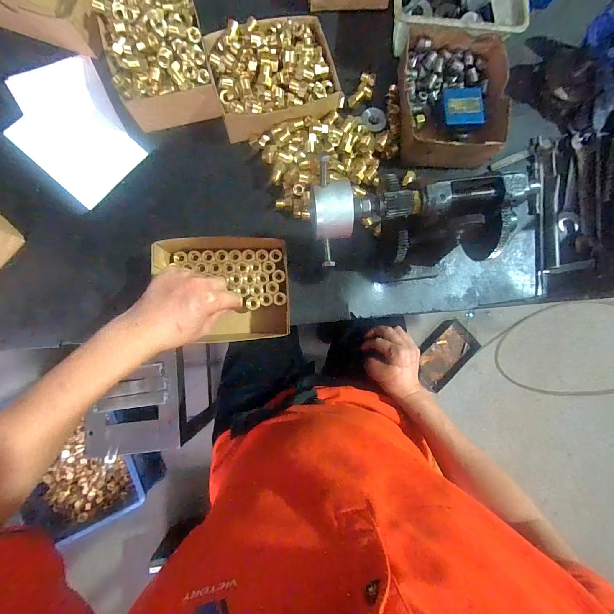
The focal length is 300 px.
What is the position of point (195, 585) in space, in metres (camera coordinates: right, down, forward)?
(-0.072, 0.180, 0.195)

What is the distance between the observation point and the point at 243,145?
0.419 m

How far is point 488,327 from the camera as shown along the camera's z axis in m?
1.018

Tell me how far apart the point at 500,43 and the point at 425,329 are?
77.1 cm

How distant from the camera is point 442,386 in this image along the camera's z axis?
101.0cm

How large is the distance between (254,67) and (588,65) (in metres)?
0.444

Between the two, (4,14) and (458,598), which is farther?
(4,14)

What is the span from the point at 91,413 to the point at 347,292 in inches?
21.86

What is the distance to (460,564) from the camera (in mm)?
191

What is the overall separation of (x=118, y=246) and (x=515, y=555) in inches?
20.15

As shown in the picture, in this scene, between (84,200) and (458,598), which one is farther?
(84,200)

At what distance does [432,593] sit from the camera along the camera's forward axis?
0.170m

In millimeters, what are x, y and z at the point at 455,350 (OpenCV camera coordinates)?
(499, 146, 1021)

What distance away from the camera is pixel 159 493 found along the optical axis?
3.211 feet

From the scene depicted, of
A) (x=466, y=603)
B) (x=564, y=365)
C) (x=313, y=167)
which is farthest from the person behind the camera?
(x=564, y=365)

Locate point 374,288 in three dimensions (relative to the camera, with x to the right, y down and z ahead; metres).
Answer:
(0.092, -0.025, 0.417)

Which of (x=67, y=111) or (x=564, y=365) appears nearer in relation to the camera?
(x=67, y=111)

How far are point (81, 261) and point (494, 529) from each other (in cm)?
52.4

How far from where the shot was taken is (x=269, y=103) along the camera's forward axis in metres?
0.377

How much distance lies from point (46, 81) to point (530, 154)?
0.695 meters

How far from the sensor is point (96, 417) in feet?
1.936

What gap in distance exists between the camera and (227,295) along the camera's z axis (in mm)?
328

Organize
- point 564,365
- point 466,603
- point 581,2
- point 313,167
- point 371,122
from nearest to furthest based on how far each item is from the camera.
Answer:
point 466,603 < point 313,167 < point 371,122 < point 581,2 < point 564,365
